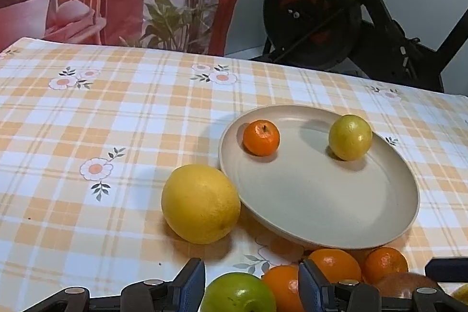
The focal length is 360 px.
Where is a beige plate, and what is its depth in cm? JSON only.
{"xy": [309, 196], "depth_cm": 32.5}
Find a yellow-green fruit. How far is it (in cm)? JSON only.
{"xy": [199, 200], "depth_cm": 24.0}
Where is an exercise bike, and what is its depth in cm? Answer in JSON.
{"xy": [317, 27], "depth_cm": 134.3}
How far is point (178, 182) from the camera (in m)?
0.246
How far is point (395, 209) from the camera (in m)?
0.323
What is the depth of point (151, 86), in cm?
42.3
